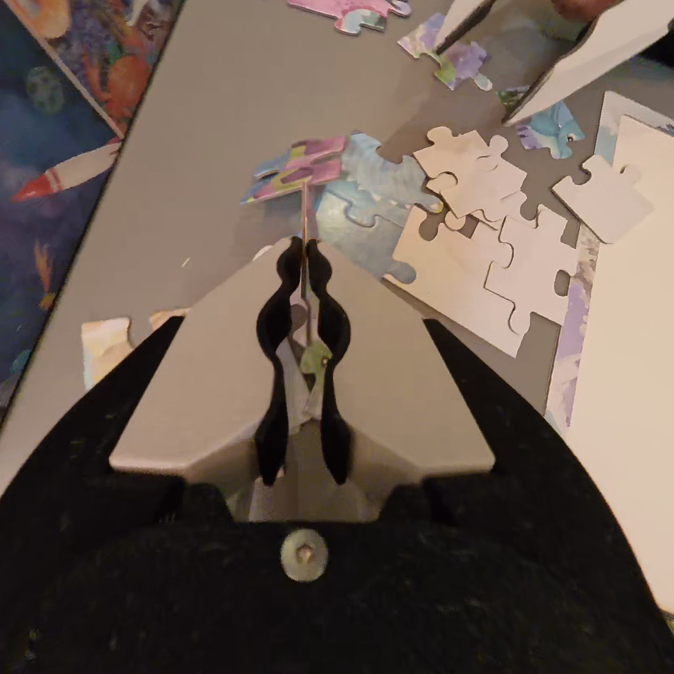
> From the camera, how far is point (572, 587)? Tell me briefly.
The scene depth at point (572, 587) is 58mm.
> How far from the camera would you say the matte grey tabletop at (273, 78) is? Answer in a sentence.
The camera sees the matte grey tabletop at (273, 78) at a depth of 207mm.
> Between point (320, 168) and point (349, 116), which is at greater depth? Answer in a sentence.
Of the pair point (320, 168) and point (349, 116), the one farther out is point (349, 116).
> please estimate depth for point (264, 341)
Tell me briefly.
The scene depth at point (264, 341) is 91mm.
